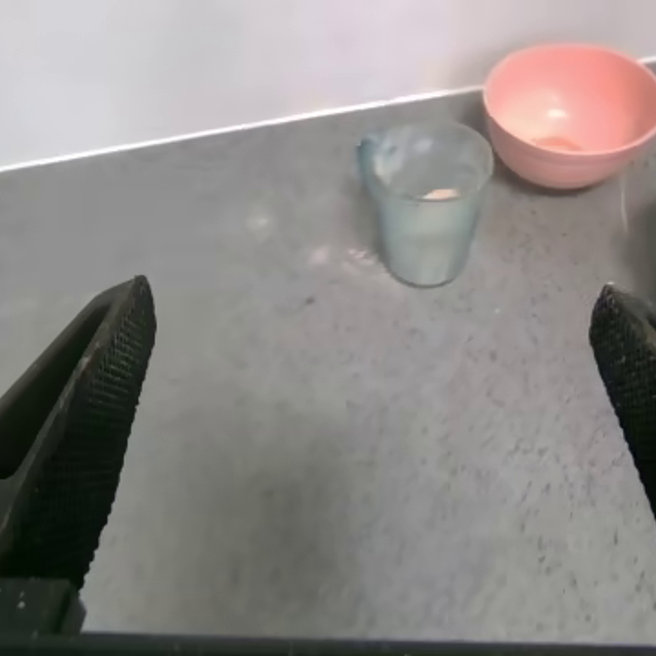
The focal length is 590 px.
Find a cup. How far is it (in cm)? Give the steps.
Location: (427, 161)
Edge pixels: (416, 125), (454, 275)
Size in pixels = √((454 − 416)² + (275 − 125)²) = 155 px
Physical size ≈ 11.8 cm
Distance from the camera = focal length × physical size ÷ size in pixels = 590 × 11.8 ÷ 155 = 44.9 cm
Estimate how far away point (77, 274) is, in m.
0.53
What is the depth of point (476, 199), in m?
0.40
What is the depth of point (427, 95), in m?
0.62
